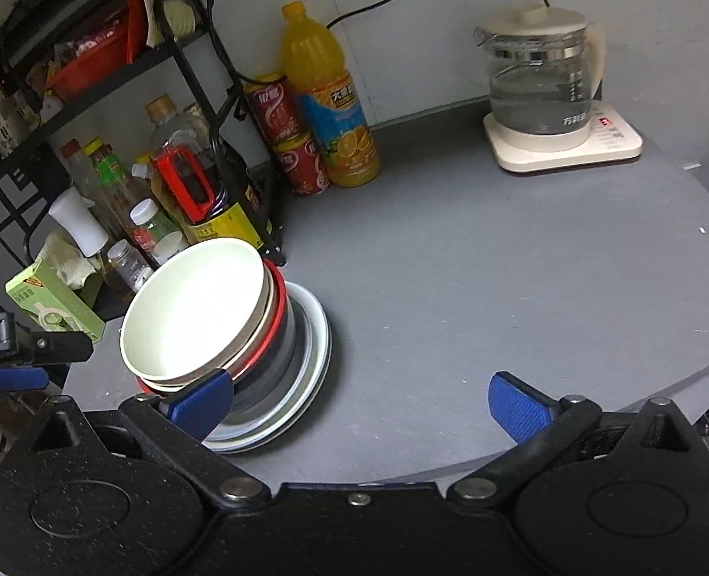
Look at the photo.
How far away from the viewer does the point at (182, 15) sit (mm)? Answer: Relative to the camera, the point at (182, 15) sits at a depth of 362 millimetres.
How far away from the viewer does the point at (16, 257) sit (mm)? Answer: Relative to the camera, the point at (16, 257) sits at a depth of 721 millimetres.
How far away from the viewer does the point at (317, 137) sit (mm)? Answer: Relative to the camera, the point at (317, 137) sits at a depth of 524 millimetres.
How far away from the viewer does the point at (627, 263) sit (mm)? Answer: Relative to the camera, the point at (627, 263) sits at a depth of 342 millimetres.
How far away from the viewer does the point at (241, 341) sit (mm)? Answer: Relative to the camera, the point at (241, 341) sits at a depth of 277 millimetres.
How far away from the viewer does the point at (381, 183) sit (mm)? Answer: Relative to the camera, the point at (381, 183) sits at a depth of 560 millimetres.
